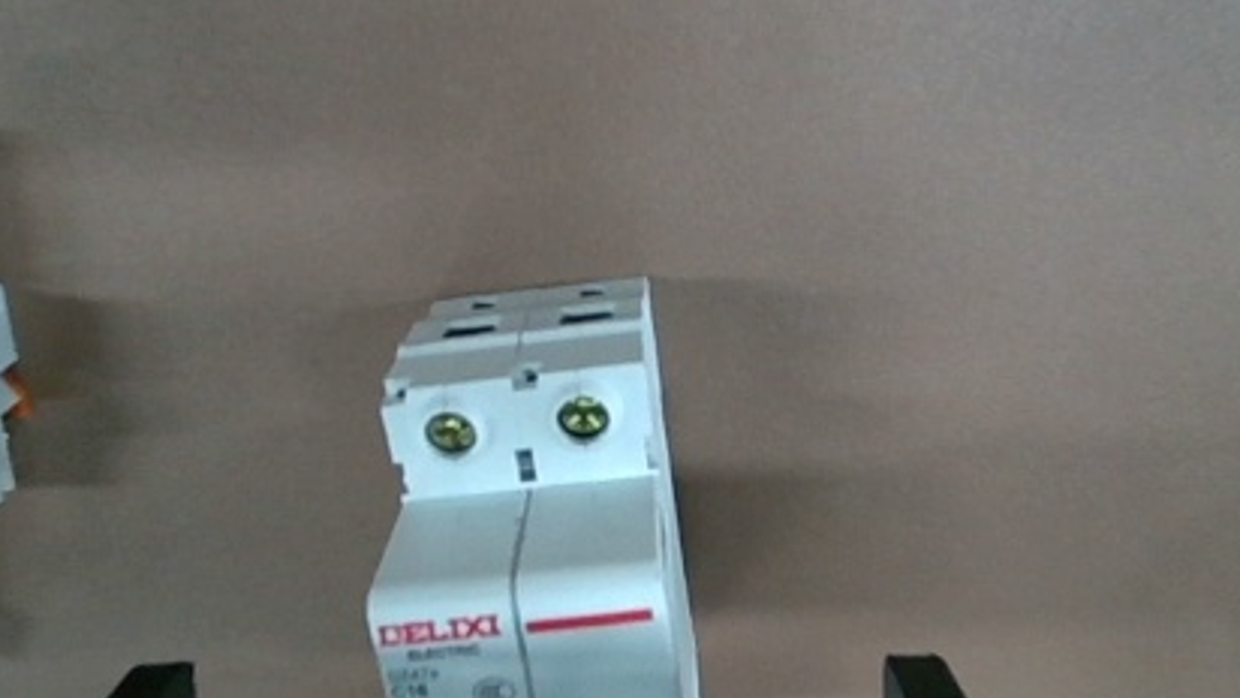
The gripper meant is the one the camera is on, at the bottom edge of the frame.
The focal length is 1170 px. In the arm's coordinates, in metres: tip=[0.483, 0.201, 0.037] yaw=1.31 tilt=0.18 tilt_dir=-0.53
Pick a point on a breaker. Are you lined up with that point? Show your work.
Breaker: at (537, 603)
Where the gripper would land: (541, 681)
Gap right in the image ≈ 0.001 m
Gap up in the image ≈ 0.026 m
Image right, in the arm's axes = (cos(yaw), sin(yaw)) = (cos(1.31), sin(1.31)) = (0.258, 0.966)
Image up, in the arm's axes = (-sin(yaw), cos(yaw)) = (-0.966, 0.258)
Move = gap right × image right + gap up × image up = 0.001 × (0.258, 0.966) + 0.026 × (-0.966, 0.258) = (-0.025, 0.008) m
Goal = tip + move = (0.483, 0.201) + (-0.025, 0.008) = (0.458, 0.209) m
Length of the move = √((-0.025)² + 0.008²) = 0.026 m
Lined up (within 0.02 m)? 0.026 ≥ 0.02, so no
